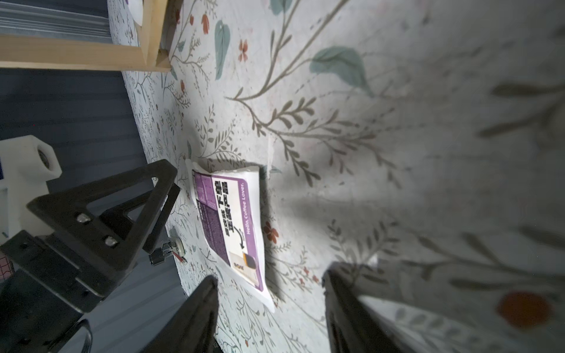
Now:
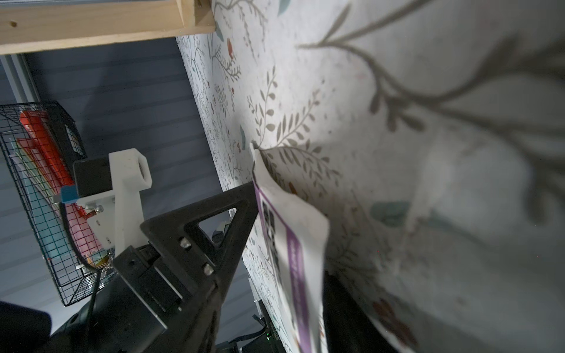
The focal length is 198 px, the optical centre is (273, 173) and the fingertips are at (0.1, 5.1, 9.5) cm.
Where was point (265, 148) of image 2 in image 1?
[207, 155]
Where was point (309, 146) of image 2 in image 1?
[232, 148]
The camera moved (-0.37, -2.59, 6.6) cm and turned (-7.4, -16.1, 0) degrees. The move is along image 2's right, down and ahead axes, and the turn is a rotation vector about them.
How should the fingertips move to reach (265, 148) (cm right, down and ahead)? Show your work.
Match in image 1: (207, 155)
Lens distortion: small, but non-square pixels can throw off triangulation
Depth by eye: about 12.9 cm
Right of the camera = (x - centre x) * depth / focal length = (265 - 273) * 12.9 / 198 = -0.5 cm
Down from the camera = (y - centre y) * depth / focal length = (148 - 173) * 12.9 / 198 = -1.6 cm
Offset = (right, down, depth) - fingertips = (-0.5, -1.6, 12.9) - (0.1, 5.1, 9.5) = (-0.6, -6.7, 3.4) cm
Is that point where the fingertips would close? no
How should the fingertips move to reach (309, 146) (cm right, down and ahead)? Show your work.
Match in image 1: (232, 148)
Lens distortion: small, but non-square pixels can throw off triangulation
Depth by eye: about 8.0 cm
Right of the camera = (x - centre x) * depth / focal length = (309 - 273) * 8.0 / 198 = 1.5 cm
Down from the camera = (y - centre y) * depth / focal length = (146 - 173) * 8.0 / 198 = -1.1 cm
Offset = (right, down, depth) - fingertips = (1.5, -1.1, 8.0) - (0.1, 5.1, 9.5) = (1.4, -6.2, -1.5) cm
Is that point where the fingertips would close? no
